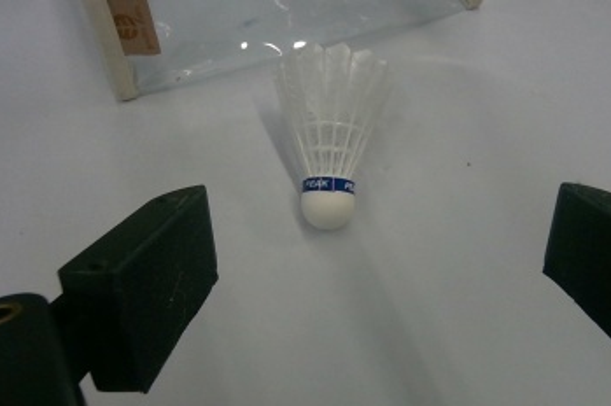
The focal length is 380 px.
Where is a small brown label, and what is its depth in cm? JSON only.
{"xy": [133, 37], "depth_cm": 19.4}
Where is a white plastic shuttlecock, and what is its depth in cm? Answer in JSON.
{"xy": [331, 79], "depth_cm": 17.8}
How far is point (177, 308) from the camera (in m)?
0.077
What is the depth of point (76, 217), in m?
0.188
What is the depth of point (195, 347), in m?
0.166
